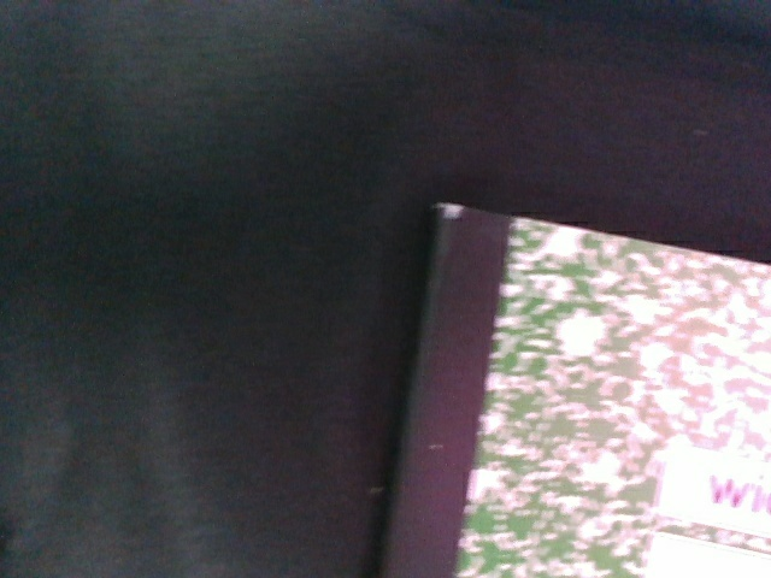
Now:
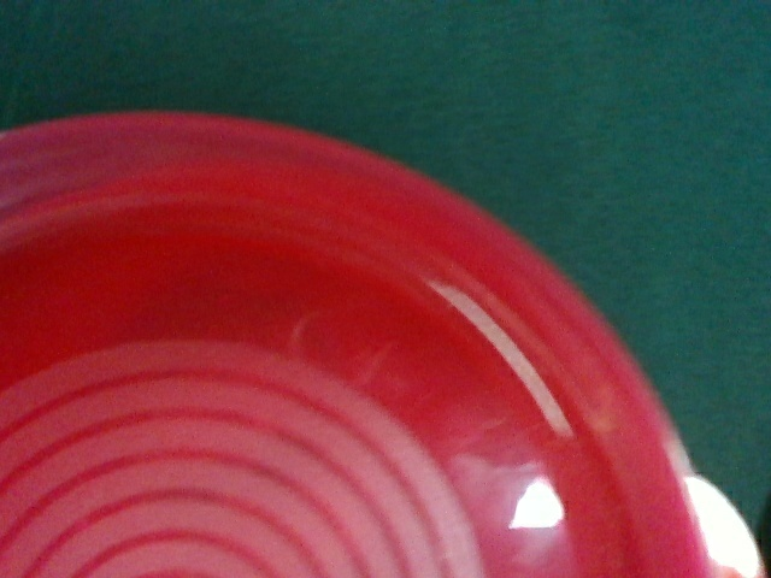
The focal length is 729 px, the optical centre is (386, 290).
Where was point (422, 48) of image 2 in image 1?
out of view
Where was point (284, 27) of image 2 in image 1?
out of view
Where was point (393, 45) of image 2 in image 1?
out of view
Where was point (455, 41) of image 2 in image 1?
out of view
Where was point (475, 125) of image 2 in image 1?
out of view
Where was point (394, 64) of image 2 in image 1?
out of view
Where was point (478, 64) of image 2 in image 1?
out of view
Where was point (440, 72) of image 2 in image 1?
out of view
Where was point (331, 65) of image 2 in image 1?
out of view
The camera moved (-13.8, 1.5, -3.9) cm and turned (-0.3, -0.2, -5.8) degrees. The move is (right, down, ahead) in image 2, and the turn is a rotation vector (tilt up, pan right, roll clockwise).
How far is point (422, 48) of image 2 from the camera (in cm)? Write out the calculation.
In image 1: out of view, so can't triangulate
Depth ≈ 22.5 cm
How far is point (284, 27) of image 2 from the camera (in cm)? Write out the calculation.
In image 1: out of view, so can't triangulate
Depth ≈ 22.5 cm
